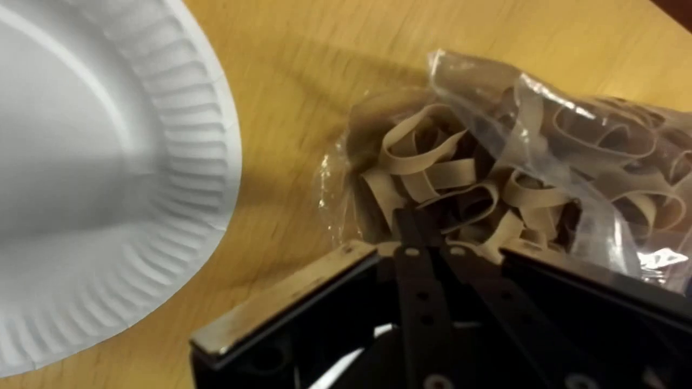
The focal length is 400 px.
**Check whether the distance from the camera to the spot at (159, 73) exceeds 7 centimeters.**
Yes

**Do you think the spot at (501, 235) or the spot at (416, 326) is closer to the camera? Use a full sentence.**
For the spot at (501, 235) versus the spot at (416, 326), closer to the camera is the spot at (416, 326).

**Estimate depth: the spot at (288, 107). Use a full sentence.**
Looking through the camera, the spot at (288, 107) is about 19.2 centimeters away.

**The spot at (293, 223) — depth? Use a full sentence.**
The spot at (293, 223) has a depth from the camera of 23.2 centimeters.

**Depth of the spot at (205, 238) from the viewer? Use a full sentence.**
Seen from the camera, the spot at (205, 238) lies at a depth of 17.9 centimeters.

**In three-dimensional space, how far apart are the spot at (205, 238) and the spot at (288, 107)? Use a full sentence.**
The real-world distance between the spot at (205, 238) and the spot at (288, 107) is approximately 7.3 centimeters.

